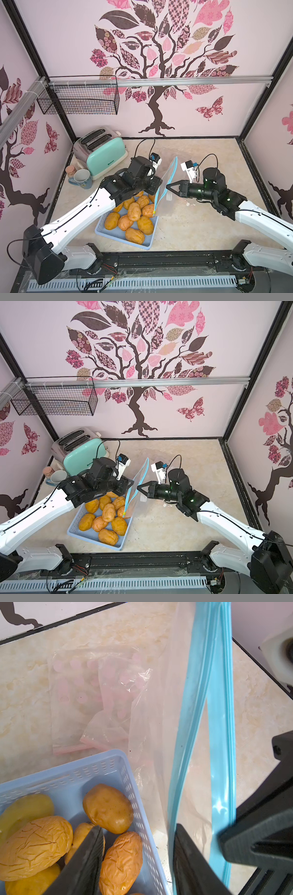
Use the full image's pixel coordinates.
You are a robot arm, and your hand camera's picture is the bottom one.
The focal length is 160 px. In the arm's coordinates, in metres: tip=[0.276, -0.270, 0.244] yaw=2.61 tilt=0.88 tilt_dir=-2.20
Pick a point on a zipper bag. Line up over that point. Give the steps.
Zipper bag: pixel (220, 734)
Where the gripper would land: (121, 824)
Offset right in the picture ≈ 0.045 m
Offset up in the picture ≈ 0.050 m
Picture right, in the arm's axes = (cos(yaw), sin(yaw)) = (cos(2.61), sin(2.61)) = (-0.862, 0.507)
Picture up, in the arm's axes = (-sin(yaw), cos(yaw)) = (-0.507, -0.862)
Move = offset right × picture right + offset up × picture up = 0.045 × (-0.862, 0.507) + 0.050 × (-0.507, -0.862) = (-0.064, -0.020) m
Goal = tip + move = (0.276, -0.270) + (-0.064, -0.020) = (0.212, -0.290) m
Distance to move = √((-0.064)² + (-0.020)²) = 0.067 m
Lined up already (within 0.02 m)? 0.067 ≥ 0.02, so no
